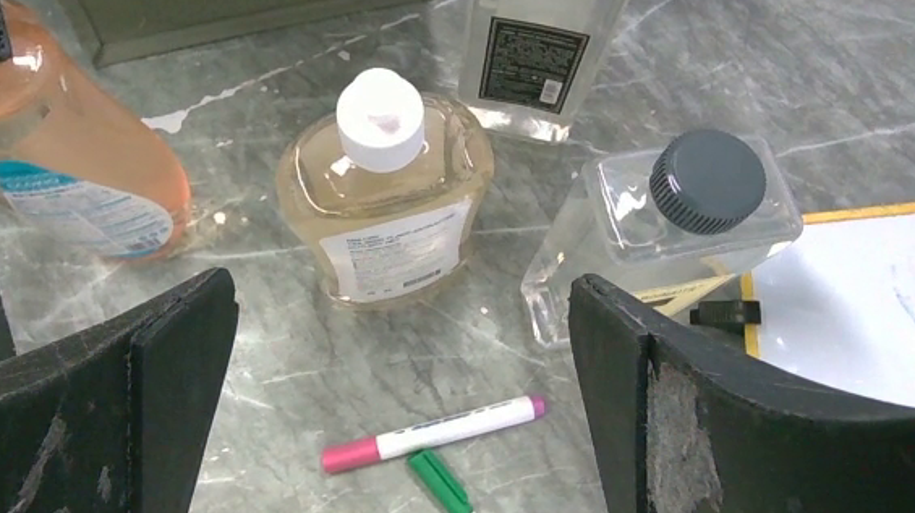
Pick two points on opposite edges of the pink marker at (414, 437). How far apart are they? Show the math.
Physical size ≈ 12.2 cm
Opposite edges: (323, 462), (544, 403)
Apparent size = √((544 - 323)² + (462 - 403)²) = 229 px
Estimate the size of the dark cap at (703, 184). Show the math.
Physical size ≈ 3.7 cm
Opposite edges: (670, 219), (745, 143)
Apparent size = √((745 - 670)² + (219 - 143)²) = 107 px
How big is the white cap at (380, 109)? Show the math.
Physical size ≈ 3.6 cm
Opposite edges: (380, 68), (380, 172)
Apparent size = 172 - 68 = 104 px
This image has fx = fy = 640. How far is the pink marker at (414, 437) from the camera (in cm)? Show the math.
Depth = focal length × physical size / apparent size = 640 × 12.2 / 229 = 34.1 cm
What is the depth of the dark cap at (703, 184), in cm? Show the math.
Depth = focal length × physical size / apparent size = 640 × 3.7 / 107 = 22.1 cm
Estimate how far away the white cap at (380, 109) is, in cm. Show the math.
Depth = focal length × physical size / apparent size = 640 × 3.6 / 104 = 22.2 cm
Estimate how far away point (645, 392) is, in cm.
10.3
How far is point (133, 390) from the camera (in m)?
0.092
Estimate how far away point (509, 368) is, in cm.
36.3
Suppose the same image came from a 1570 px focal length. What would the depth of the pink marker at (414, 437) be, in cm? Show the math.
Depth = focal length × physical size / apparent size = 1570 × 12.2 / 229 = 83.6 cm
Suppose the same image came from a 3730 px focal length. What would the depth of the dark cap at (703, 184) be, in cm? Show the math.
Depth = focal length × physical size / apparent size = 3730 × 3.7 / 107 = 129.0 cm
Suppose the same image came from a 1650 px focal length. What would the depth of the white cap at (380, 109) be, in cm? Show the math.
Depth = focal length × physical size / apparent size = 1650 × 3.6 / 104 = 57.1 cm
